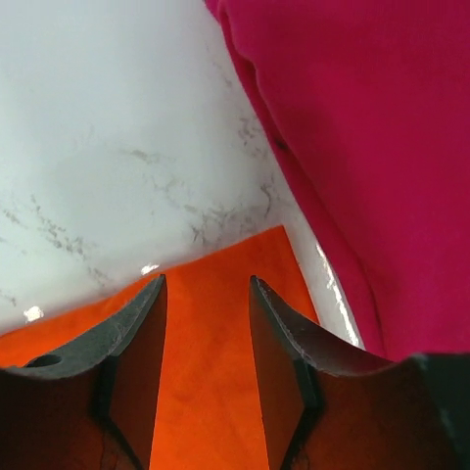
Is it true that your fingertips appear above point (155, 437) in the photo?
yes
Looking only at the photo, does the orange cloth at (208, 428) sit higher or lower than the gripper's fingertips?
lower
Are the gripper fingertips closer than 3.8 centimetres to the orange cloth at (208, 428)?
no
